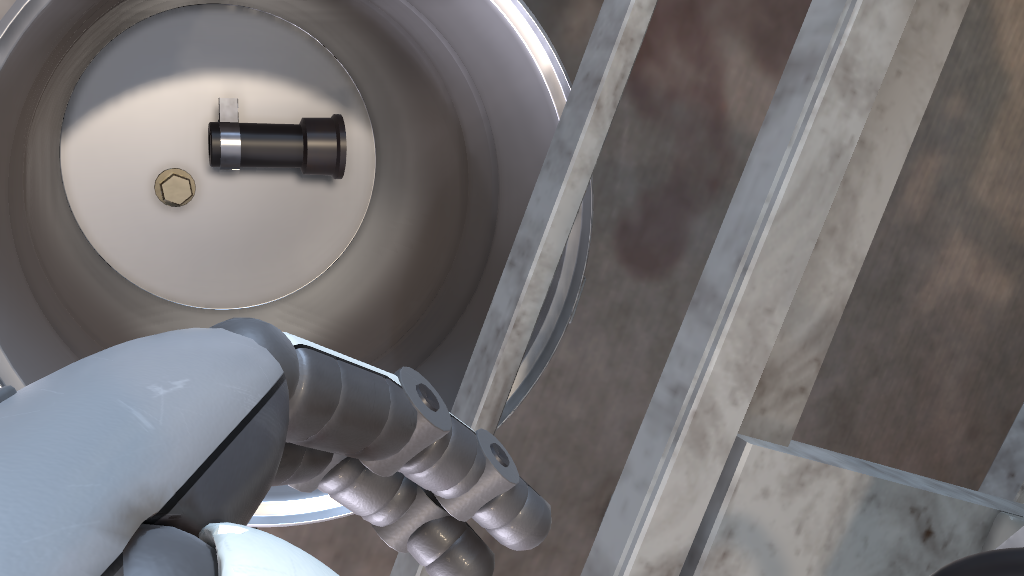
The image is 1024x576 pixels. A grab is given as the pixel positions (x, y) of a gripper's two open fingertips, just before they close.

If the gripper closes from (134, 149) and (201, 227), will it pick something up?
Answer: Yes

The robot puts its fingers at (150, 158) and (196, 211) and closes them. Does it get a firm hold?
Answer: Yes

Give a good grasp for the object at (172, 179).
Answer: [[154, 145], [193, 226]]

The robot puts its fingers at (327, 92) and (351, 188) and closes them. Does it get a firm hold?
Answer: No

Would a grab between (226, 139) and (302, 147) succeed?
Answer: No

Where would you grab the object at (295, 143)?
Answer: [[270, 181], [274, 105]]

